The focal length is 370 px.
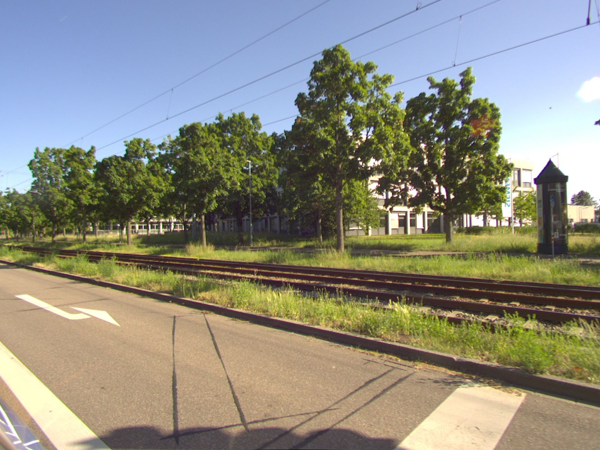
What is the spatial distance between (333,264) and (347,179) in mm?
4383

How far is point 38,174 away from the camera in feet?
151

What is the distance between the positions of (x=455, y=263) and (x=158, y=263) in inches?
565

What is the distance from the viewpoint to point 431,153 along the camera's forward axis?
91.8ft

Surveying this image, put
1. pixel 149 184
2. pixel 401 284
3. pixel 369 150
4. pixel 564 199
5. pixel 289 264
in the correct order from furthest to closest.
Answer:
pixel 149 184, pixel 564 199, pixel 289 264, pixel 369 150, pixel 401 284

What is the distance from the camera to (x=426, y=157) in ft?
92.0

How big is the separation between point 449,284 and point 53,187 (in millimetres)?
52598

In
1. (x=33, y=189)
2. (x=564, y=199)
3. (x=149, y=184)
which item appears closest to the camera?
(x=564, y=199)

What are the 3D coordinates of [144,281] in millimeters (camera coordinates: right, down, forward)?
(-4112, 1440, 9869)

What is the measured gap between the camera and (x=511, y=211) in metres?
39.2

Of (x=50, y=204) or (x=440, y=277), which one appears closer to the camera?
(x=440, y=277)

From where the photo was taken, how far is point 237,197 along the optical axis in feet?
124

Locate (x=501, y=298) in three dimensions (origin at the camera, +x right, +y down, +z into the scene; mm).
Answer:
(4660, 1644, 8652)

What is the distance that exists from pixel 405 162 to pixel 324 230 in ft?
89.4

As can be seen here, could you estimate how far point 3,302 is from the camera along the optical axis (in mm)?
8046

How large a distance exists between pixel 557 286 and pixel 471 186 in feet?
51.5

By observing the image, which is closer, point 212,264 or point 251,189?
point 212,264

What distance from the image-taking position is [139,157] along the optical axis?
32.6 metres

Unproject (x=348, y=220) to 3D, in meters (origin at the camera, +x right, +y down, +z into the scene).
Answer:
(5.84, -0.55, 45.29)

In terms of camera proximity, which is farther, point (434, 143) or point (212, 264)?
point (434, 143)

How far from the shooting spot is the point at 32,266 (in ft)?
54.3

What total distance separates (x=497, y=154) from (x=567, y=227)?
258 inches

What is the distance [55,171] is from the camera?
48533 mm
